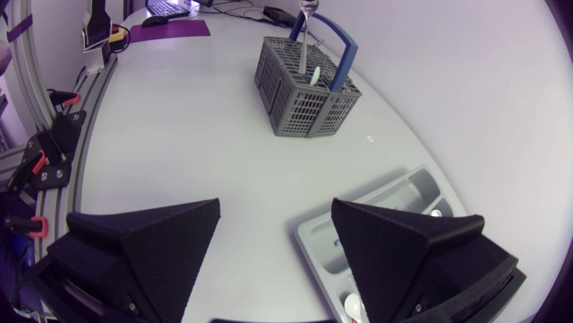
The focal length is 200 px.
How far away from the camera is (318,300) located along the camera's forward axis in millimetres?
214

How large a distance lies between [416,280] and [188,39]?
2.564ft

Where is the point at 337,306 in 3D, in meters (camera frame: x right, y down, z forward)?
(0.072, 0.186, 0.185)

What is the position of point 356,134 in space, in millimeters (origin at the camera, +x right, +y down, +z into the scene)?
(192, -42, 473)

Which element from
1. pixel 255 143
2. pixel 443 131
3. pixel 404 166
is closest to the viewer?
pixel 255 143

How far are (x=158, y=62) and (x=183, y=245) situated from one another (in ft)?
1.855

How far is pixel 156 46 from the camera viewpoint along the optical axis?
0.517m

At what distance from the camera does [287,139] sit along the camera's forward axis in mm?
392

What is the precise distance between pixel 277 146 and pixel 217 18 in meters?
0.852

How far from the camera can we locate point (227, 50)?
0.587m

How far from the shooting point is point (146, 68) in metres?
0.426

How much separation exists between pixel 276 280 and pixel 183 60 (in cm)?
56.3

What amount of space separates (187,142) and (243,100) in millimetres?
166

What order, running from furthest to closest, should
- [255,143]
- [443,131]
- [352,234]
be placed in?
[443,131] > [255,143] > [352,234]

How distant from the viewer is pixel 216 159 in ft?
1.043

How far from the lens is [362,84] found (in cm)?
70.4

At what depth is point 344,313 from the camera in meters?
0.180

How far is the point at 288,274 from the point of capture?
0.759 feet

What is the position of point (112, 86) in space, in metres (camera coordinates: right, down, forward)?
(-0.403, -0.157, 0.354)

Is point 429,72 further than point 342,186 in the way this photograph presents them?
Yes

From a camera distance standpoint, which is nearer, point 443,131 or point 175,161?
point 175,161

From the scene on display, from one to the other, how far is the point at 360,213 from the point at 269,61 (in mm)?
389
